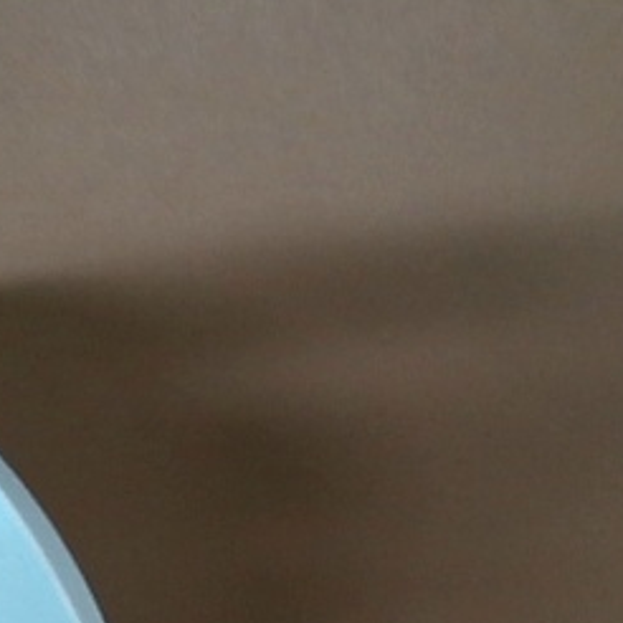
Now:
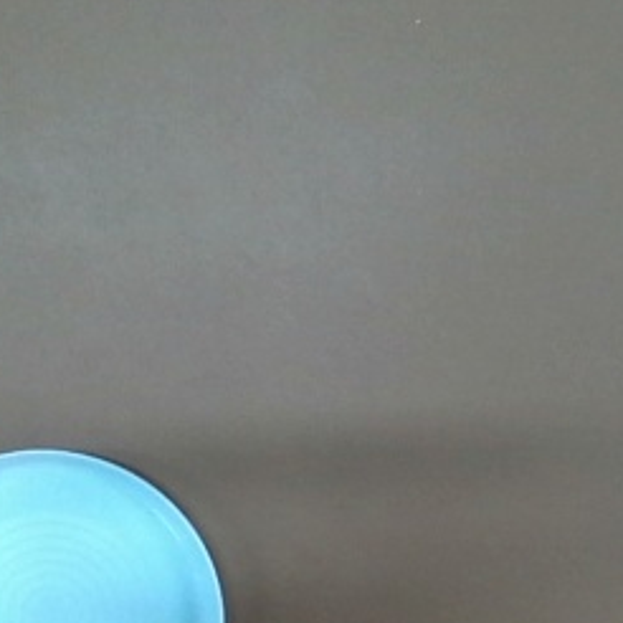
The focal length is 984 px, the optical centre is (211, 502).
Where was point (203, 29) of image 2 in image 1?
out of view
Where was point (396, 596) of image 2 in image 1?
[581, 552]
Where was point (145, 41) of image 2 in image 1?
out of view
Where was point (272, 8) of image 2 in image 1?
out of view
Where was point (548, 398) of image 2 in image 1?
out of view
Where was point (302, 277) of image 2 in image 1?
[420, 30]
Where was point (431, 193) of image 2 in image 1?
out of view
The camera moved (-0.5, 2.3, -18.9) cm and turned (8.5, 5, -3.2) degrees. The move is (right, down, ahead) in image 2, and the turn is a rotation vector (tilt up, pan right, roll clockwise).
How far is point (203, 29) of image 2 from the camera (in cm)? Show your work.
In image 1: out of view, so can't triangulate
Depth ≈ 47.1 cm
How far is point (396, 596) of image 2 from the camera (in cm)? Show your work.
In image 1: (581, 552)
Lens distortion: small
Corrected for the turn = (581, 552) rotated by (-8.5, -5, 3.2) degrees = (485, 715)
Shift in y = 715 - 596 = 119 px
Pixels from centre = 715 - 502 = 213 px
Depth = (focal length · move down - pixels from centre · move ahead) / shift = (984 · 2.3 - 213 · (-18.9)) / 119 = (2263.2 - (-4025.7)) / 119 = 6288.9 / 119 = 52.8 cm
